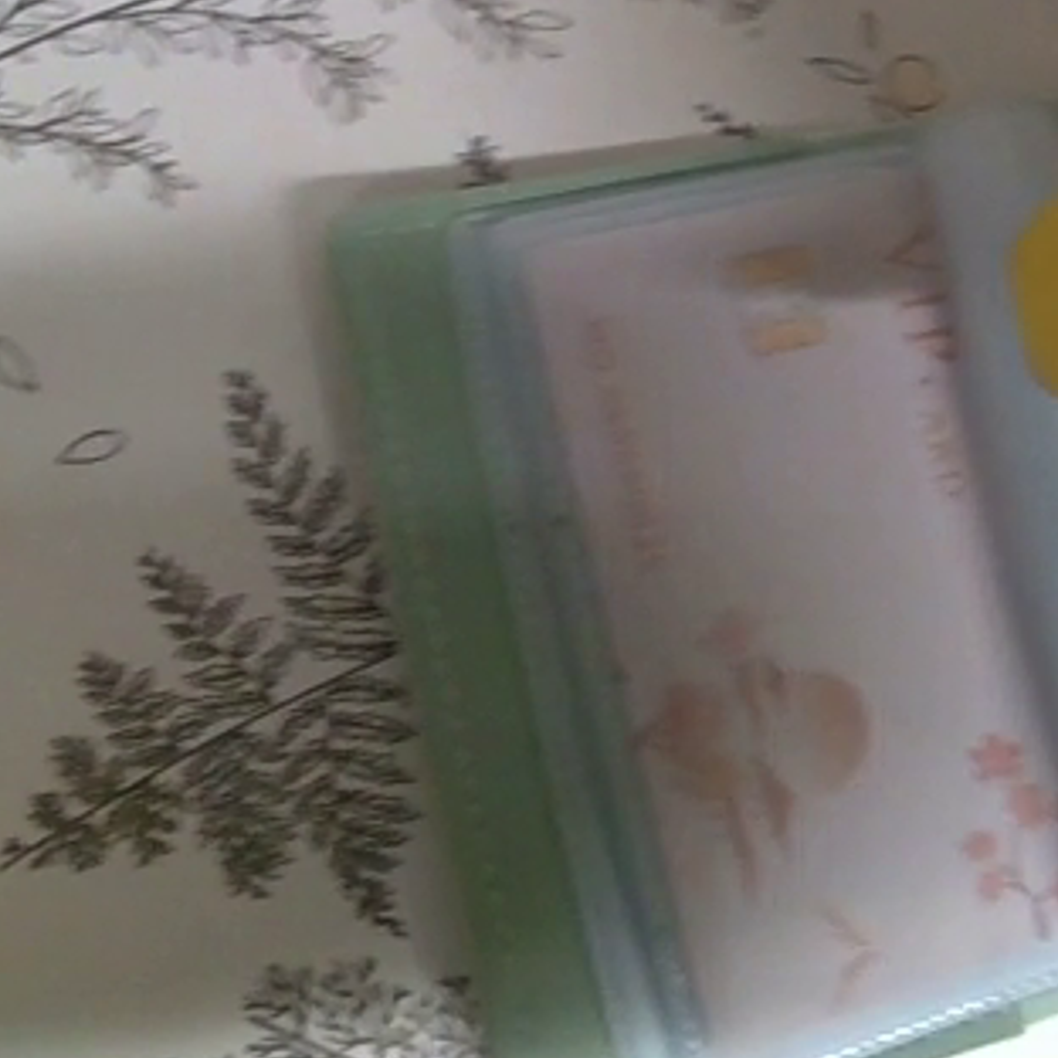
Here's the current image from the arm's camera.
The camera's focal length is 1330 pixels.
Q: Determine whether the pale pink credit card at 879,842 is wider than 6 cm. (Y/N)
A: N.
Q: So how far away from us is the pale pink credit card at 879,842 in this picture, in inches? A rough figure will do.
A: About 6 in.
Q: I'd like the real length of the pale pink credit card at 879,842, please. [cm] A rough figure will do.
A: I'd say 9 cm.
